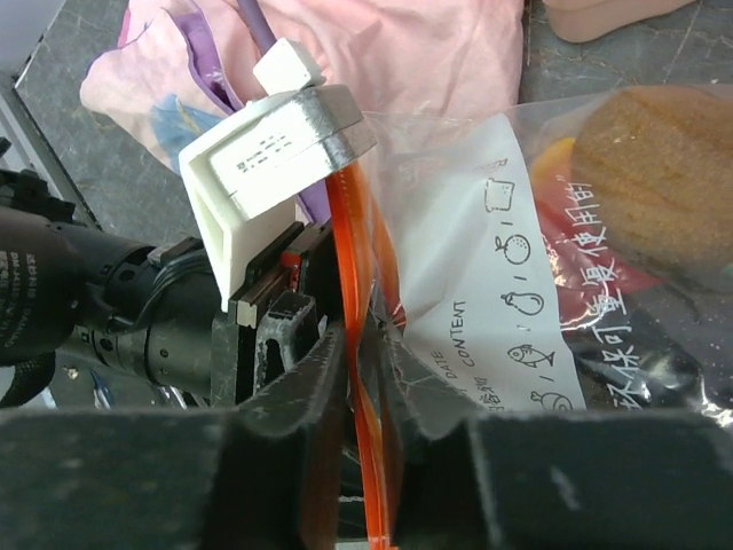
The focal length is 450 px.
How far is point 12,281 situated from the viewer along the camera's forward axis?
0.438ft

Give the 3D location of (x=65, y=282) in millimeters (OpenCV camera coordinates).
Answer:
(-106, 2, 157)

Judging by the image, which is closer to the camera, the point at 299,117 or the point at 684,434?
the point at 684,434

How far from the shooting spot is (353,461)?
15.3 centimetres

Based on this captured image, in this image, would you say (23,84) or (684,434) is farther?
(23,84)

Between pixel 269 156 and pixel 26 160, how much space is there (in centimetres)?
50.0

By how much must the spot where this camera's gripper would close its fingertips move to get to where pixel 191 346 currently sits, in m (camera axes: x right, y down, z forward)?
(-0.063, 0.009, 0.017)

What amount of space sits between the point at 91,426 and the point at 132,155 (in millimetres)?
432

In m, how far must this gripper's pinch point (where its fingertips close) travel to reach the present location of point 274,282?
0.034

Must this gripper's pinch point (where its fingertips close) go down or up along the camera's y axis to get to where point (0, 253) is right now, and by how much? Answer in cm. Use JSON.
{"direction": "up", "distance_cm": 2.4}

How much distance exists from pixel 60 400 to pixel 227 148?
37.8 cm

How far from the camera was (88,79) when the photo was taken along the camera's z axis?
1.194 ft

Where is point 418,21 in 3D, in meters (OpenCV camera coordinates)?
(0.029, -0.142, 0.246)

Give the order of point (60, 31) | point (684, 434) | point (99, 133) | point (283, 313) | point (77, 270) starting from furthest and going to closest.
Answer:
1. point (60, 31)
2. point (99, 133)
3. point (77, 270)
4. point (283, 313)
5. point (684, 434)

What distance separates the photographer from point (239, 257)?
14.2 centimetres

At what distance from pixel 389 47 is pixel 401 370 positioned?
0.226 m

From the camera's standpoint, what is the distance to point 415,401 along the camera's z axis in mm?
82

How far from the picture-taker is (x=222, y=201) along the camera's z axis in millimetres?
129

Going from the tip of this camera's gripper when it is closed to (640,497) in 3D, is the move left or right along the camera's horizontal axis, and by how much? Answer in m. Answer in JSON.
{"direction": "right", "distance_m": 0.021}

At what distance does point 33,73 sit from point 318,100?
1.812 ft

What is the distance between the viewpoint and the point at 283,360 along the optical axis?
5.20 inches

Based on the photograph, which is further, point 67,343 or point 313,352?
point 67,343

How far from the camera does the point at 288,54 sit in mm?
121

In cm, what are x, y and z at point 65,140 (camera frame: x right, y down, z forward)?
(-30.6, -13.9, 45.1)

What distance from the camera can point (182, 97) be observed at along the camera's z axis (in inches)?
12.72

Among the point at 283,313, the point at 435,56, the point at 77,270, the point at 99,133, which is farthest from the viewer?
the point at 99,133

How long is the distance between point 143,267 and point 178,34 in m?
0.251
